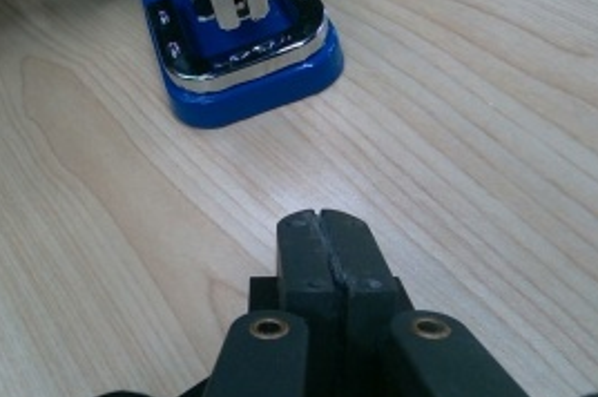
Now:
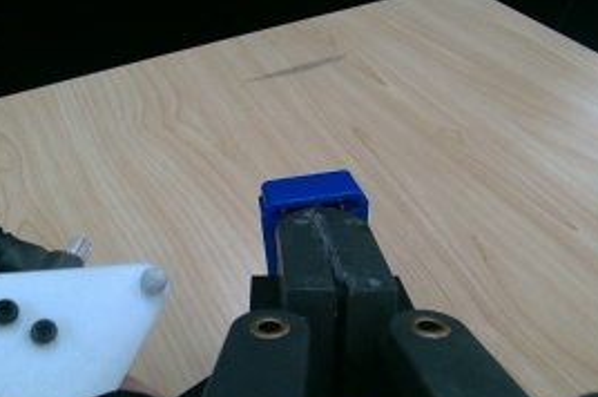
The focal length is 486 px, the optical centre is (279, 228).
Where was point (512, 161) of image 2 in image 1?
out of view
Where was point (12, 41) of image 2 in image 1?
out of view
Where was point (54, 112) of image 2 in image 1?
out of view
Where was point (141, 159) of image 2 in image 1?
out of view
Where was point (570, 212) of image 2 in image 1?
out of view
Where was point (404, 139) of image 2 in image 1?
out of view
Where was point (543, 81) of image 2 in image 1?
out of view
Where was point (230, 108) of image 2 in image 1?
out of view
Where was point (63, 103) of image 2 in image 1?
out of view
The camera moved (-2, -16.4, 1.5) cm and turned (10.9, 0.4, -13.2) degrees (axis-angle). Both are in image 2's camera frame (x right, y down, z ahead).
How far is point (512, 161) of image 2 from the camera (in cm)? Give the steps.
Match in image 1: out of view, so can't triangulate
Estimated depth ≈ 31.8 cm
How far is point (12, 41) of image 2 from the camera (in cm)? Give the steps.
Match in image 1: out of view, so can't triangulate
Estimated depth ≈ 48.3 cm
